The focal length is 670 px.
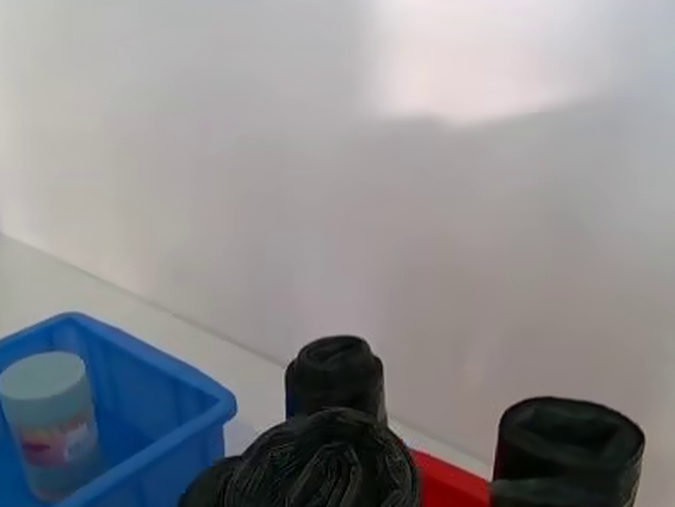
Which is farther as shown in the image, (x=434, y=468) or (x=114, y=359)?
(x=114, y=359)

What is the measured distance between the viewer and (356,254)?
46.2 cm

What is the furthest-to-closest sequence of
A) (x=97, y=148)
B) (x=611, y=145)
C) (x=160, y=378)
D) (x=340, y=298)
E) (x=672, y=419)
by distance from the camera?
(x=97, y=148), (x=340, y=298), (x=160, y=378), (x=672, y=419), (x=611, y=145)

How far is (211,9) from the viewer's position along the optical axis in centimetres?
46.8

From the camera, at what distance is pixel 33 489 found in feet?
1.29

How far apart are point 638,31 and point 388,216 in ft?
0.58

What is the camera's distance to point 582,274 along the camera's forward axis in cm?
36.7

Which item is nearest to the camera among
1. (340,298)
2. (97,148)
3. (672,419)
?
(672,419)

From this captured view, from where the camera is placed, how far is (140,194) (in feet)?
1.93

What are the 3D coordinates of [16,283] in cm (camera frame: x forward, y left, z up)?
(66.8, 32.6, -3.0)

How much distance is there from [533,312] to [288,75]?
0.712ft

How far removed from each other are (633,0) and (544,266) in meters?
0.14

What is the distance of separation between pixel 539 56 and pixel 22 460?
369 millimetres

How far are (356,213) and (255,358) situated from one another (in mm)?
178

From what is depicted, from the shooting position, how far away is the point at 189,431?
0.36m

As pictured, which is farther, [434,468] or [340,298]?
[340,298]

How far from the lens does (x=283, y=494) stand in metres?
0.13

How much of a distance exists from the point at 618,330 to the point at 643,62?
13.9 cm

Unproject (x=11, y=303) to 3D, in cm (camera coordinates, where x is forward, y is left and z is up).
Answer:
(63.1, 31.4, -4.8)

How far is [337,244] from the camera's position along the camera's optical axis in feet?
1.54

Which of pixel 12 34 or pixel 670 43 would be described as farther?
pixel 12 34

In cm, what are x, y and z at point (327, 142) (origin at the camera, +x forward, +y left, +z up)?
(44.6, 0.7, 7.2)

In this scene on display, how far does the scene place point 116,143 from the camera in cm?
58.5
